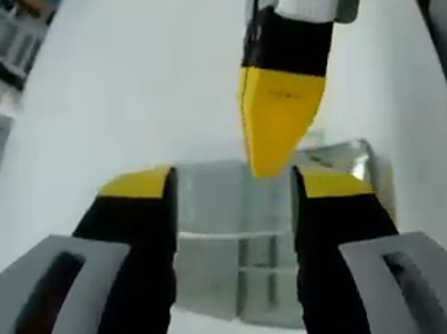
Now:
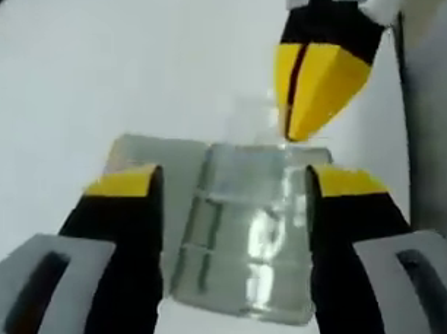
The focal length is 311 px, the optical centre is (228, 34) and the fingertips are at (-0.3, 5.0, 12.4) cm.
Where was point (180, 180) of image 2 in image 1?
[224, 200]
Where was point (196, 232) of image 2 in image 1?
[253, 252]
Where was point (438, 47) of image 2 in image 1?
out of view
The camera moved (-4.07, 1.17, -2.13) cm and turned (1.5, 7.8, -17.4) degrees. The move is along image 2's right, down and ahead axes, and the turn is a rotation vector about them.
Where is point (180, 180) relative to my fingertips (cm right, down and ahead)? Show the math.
In image 1: (224, 200)
Lens distortion: large, but it has little effect on this depth
With the camera's turn undone = (224, 200) rotated by (-1.5, -7.8, 17.4) degrees = (129, 199)
Shift in x = 129 - 180 = -51 px
Pixels from centre = 129 - 228 = -99 px
Depth = (focal length * move right - pixels from centre * move ahead) / shift = (311 * (-4.07) - (-99) * (-2.13)) / (-51) = (-1265.77 - 210.87) / (-51) = -1476.64 / (-51) = 29.0 cm
Right of the camera ~ -4.9 cm
Down from the camera ~ 14.8 cm
From the fingertips = (right, down, depth) - fingertips = (-4.9, 14.8, 29.0) - (-0.3, 5.0, 12.4) = (-4.6, 9.8, 16.6) cm
Between the fingers? no
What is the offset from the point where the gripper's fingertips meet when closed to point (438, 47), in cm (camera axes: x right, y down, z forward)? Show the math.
In image 1: out of view, so can't triangulate
Depth by eye ~ 27.1 cm
Right of the camera ~ 22.0 cm
Down from the camera ~ 1.3 cm
From the fingertips = (right, down, depth) - fingertips = (22.0, 1.3, 27.1) - (-0.3, 5.0, 12.4) = (22.3, -3.7, 14.7) cm
Between the fingers? no
